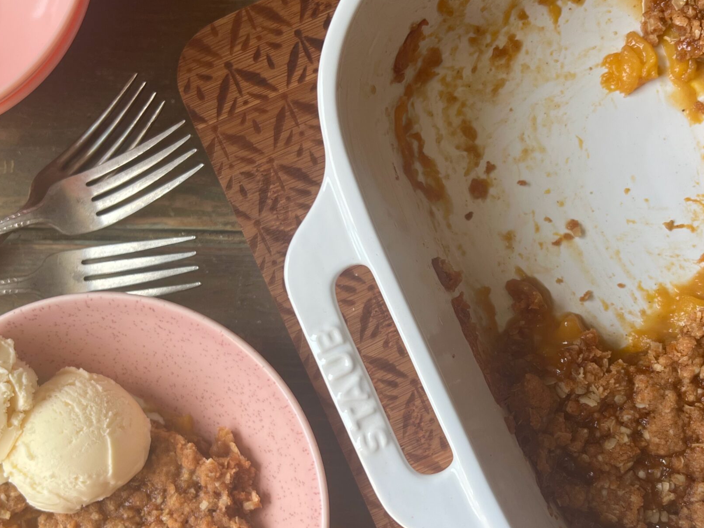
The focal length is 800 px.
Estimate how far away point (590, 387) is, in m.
0.314
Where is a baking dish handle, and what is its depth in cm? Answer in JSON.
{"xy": [358, 392], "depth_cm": 26.2}
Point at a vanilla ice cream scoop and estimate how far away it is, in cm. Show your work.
Location: (78, 443)
Edge pixels: (24, 498), (127, 392)
Size in pixels = sqrt((127 - 24)^2 + (498 - 392)^2) = 148 px
True size: about 5.7 cm
Distance from the camera = focal length * true size / size in pixels = 800 * 5.7 / 148 = 30.8 cm
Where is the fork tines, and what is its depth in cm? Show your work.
Location: (135, 267)
Edge pixels: (80, 268), (198, 267)
Size in pixels = sqrt((198 - 80)^2 + (268 - 267)^2) = 118 px
True size: about 4.7 cm
Distance from the camera = focal length * true size / size in pixels = 800 * 4.7 / 118 = 31.9 cm
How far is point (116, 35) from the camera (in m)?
0.325
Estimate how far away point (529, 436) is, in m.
0.311
